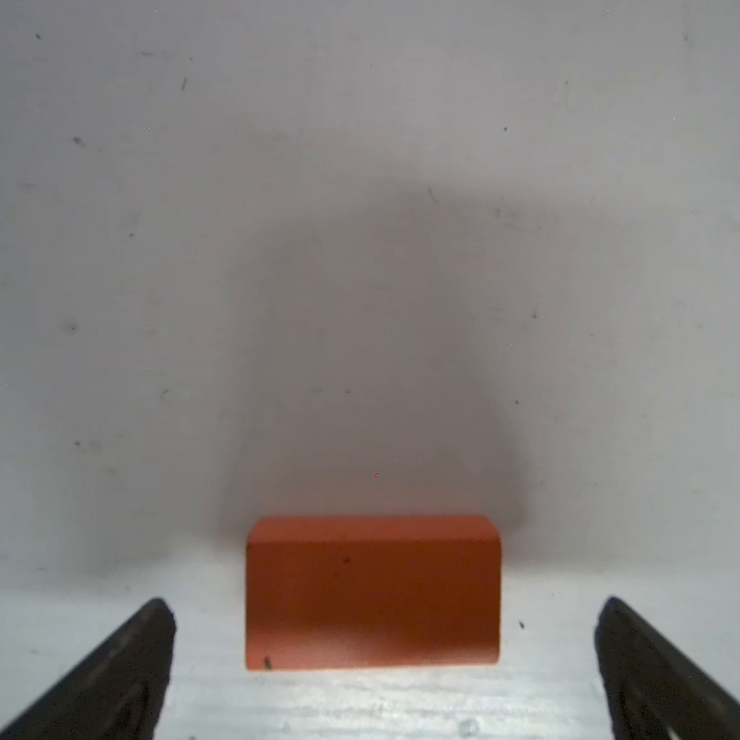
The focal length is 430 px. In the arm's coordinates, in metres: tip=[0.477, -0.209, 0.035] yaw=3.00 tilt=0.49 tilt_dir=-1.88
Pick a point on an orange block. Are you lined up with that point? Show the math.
Orange block: at (372, 592)
Spot straight below the gripper: (379, 606)
Offset right in the image ≈ -0.001 m
Offset up in the image ≈ 0.003 m
Image right, in the arm's axes = (cos(yaw), sin(yaw)) = (cos(3.00), sin(3.00)) = (-0.990, 0.141)
Image up, in the arm's axes = (-sin(yaw), cos(yaw)) = (-0.141, -0.990)
Move = offset right × image right + offset up × image up = -0.001 × (-0.990, 0.141) + 0.003 × (-0.141, -0.990) = (0.001, -0.003) m
Goal = tip + move = (0.477, -0.209) + (0.001, -0.003) = (0.478, -0.212) m
Distance to move = √(0.001² + (-0.003)²) = 0.003 m
Lined up (within 0.02 m)? 0.003 < 0.02, so yes
